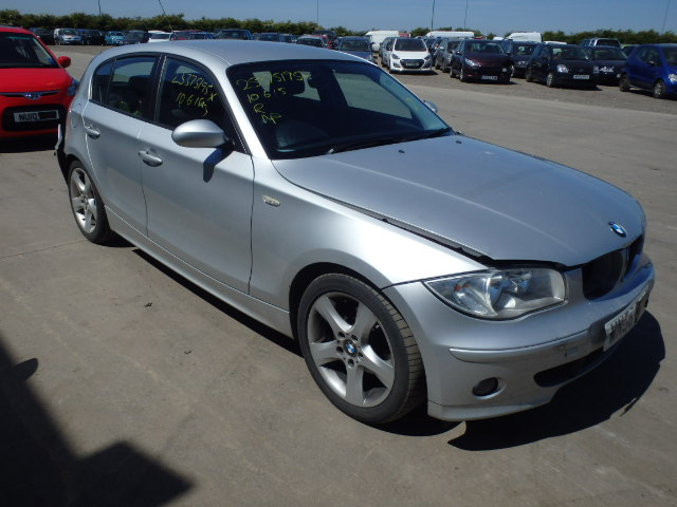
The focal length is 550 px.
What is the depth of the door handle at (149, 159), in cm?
290.7
